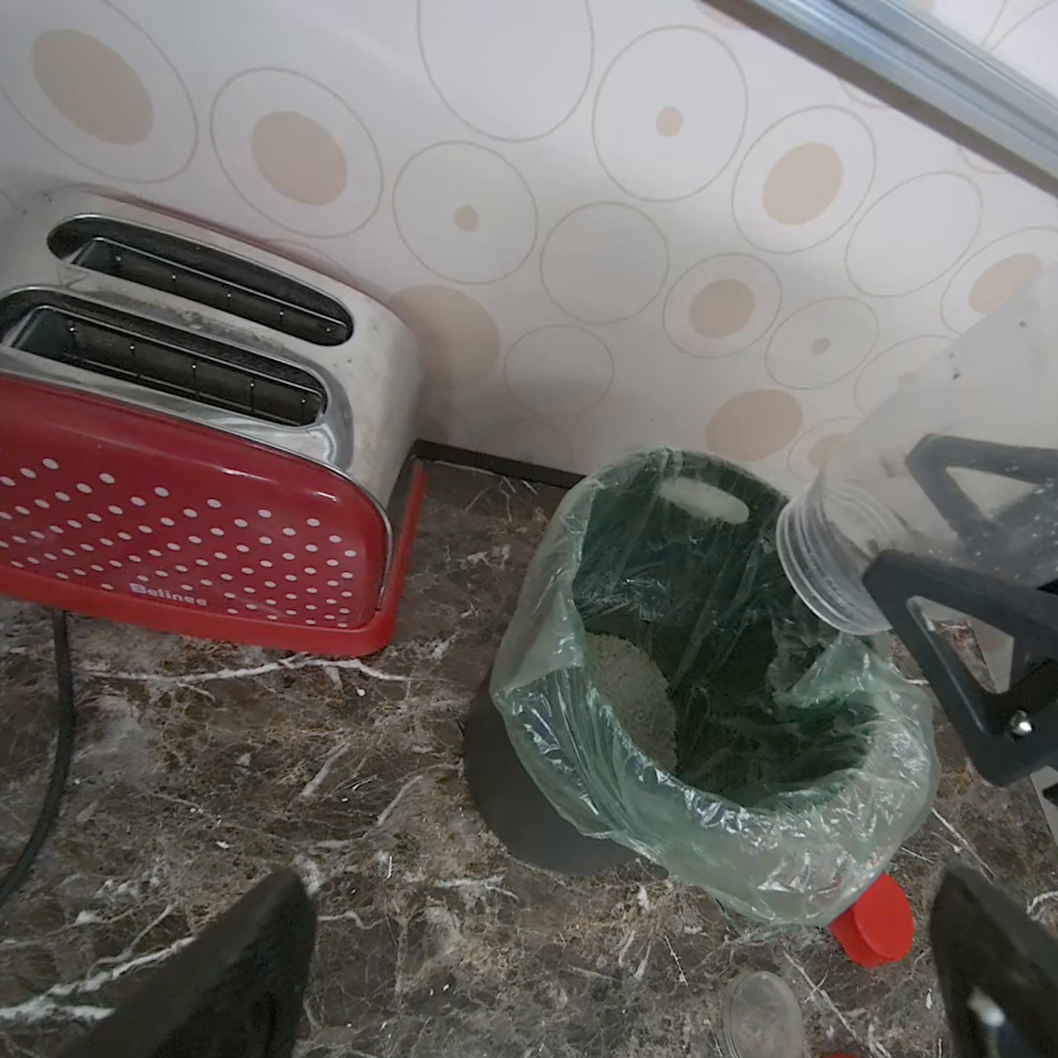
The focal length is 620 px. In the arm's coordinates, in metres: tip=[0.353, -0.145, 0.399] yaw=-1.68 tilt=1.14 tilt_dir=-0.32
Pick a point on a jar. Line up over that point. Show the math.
Jar: at (1036, 433)
Going straight down, the gripper lands at: (364, 1002)
Error right in the image ~ 0.101 m
Error up in the image ~ 0.102 m
Image right, in the arm's axes = (cos(yaw), sin(yaw)) = (cos(-1.68), sin(-1.68)) = (-0.109, -0.994)
Image up, in the arm's axes = (-sin(yaw), cos(yaw)) = (0.994, -0.109)
Move = error right * image right + error up * image up = 0.101 * (-0.109, -0.994) + 0.102 * (0.994, -0.109) = (0.090, -0.112) m
Goal = tip + move = (0.353, -0.145) + (0.090, -0.112) = (0.443, -0.257) m
Length of the move = sqrt(0.090**2 + (-0.112)**2) = 0.144 m
Lined up to begin with (within 0.02 m)? 0.144 >= 0.02, so no
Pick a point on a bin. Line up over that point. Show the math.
Bin: at (700, 826)
Going straight down, the gripper lands at: (364, 1002)
Error right in the image ~ 0.102 m
Error up in the image ~ 0.052 m
Image right, in the arm's axes = (cos(yaw), sin(yaw)) = (cos(-1.68), sin(-1.68)) = (-0.109, -0.994)
Image up, in the arm's axes = (-sin(yaw), cos(yaw)) = (0.994, -0.109)
Move = error right * image right + error up * image up = 0.102 * (-0.109, -0.994) + 0.052 * (0.994, -0.109) = (0.041, -0.107) m
Goal = tip + move = (0.353, -0.145) + (0.041, -0.107) = (0.394, -0.252) m
Length of the move = sqrt(0.041**2 + (-0.107)**2) = 0.115 m
Lined up to begin with (within 0.02 m)? 0.115 >= 0.02, so no
